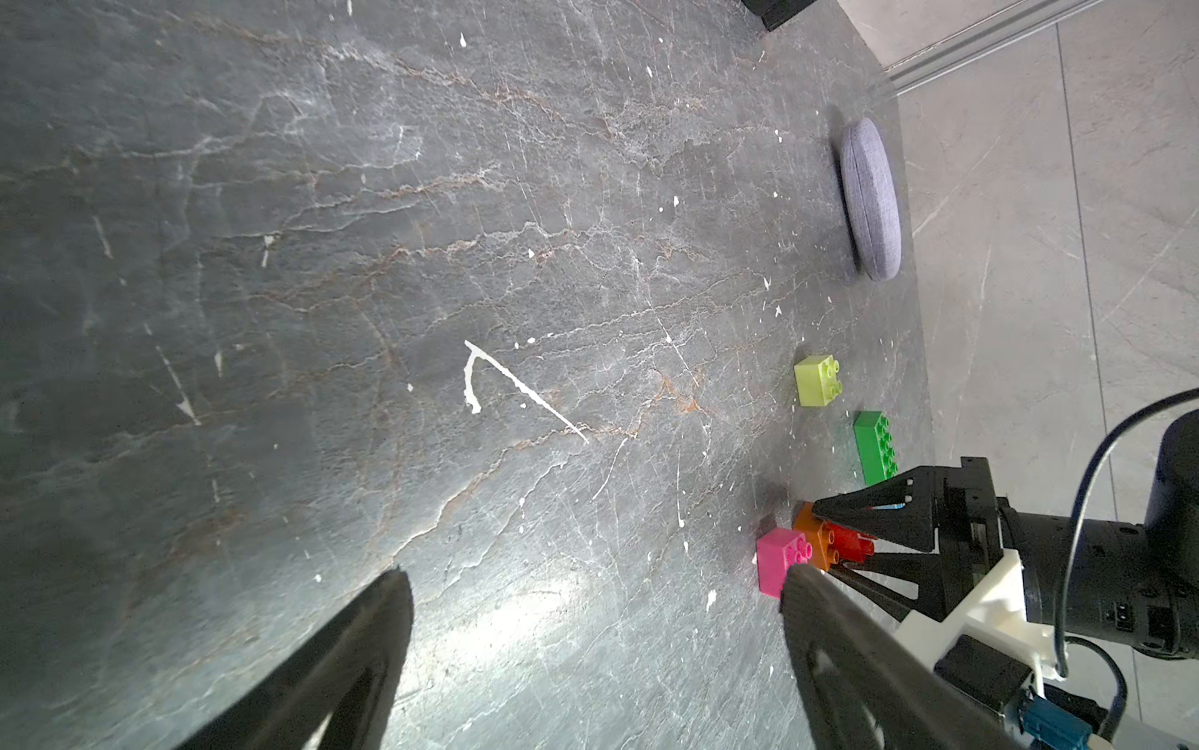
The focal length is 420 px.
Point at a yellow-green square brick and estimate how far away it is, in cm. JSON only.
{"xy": [818, 384], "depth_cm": 32.6}
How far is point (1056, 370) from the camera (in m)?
0.606
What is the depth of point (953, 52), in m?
0.638
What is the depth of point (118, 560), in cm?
9.5
